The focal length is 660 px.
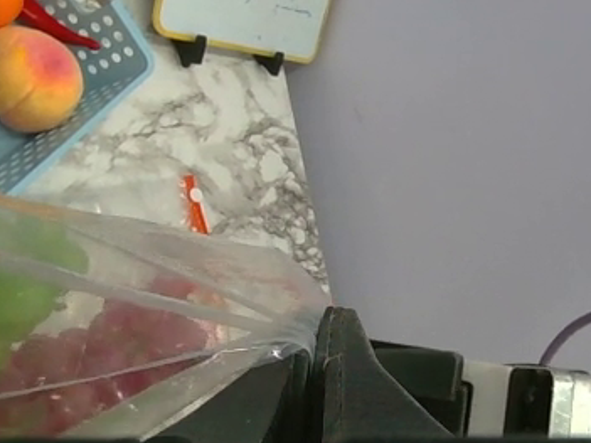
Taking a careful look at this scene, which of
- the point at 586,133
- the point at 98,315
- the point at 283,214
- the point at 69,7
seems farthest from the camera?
the point at 283,214

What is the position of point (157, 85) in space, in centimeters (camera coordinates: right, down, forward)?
(-14.3, -14.3, 71.2)

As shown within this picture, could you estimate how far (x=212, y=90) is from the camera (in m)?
0.782

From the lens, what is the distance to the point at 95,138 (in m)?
0.633

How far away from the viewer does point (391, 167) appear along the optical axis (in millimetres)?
879

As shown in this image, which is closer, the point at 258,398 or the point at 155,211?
the point at 258,398

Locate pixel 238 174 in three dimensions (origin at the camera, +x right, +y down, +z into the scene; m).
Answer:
(-0.066, -0.055, 0.790)

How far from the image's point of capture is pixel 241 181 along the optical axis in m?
0.793

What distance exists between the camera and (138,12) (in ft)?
2.328

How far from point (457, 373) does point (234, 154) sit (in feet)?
1.782

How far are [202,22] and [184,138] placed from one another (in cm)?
12.7

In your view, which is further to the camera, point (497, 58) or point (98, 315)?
point (497, 58)

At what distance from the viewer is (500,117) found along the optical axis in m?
0.789

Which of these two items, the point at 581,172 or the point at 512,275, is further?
the point at 512,275

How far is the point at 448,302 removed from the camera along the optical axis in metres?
0.849

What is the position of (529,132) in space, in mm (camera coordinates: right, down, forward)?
(280, -107, 771)

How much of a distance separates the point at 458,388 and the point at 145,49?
420 mm

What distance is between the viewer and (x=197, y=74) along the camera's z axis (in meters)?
0.767

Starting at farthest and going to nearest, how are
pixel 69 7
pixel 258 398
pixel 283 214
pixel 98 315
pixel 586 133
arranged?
pixel 283 214, pixel 586 133, pixel 69 7, pixel 98 315, pixel 258 398

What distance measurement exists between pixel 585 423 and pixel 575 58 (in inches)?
22.66

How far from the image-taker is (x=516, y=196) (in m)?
0.787

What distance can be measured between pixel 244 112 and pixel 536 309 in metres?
0.432

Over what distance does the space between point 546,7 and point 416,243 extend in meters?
0.329
